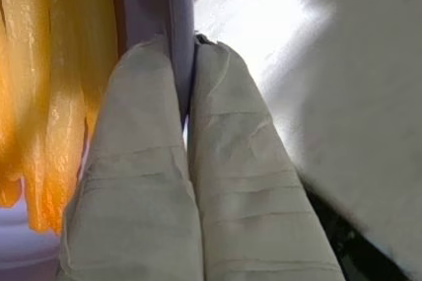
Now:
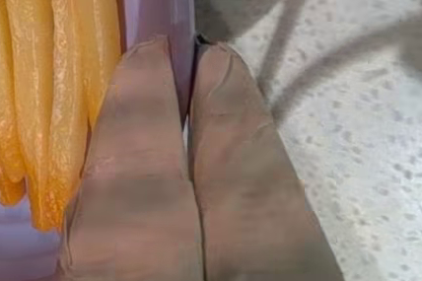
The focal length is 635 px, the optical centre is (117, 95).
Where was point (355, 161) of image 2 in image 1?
out of view
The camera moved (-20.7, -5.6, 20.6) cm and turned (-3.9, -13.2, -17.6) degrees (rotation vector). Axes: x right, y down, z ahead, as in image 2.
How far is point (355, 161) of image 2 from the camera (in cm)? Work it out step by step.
Same point in image 1: out of view, so can't triangulate
Depth by eye: about 20.3 cm
